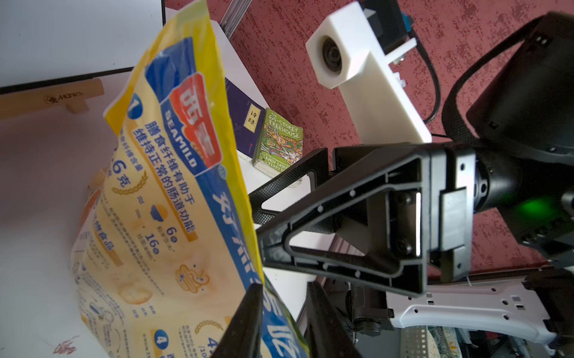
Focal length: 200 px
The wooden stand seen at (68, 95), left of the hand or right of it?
Left.
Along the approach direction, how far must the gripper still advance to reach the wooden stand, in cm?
19.1 centimetres.
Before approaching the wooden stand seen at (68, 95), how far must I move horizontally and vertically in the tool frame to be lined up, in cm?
25.4 centimetres to the left, 6.2 centimetres up.
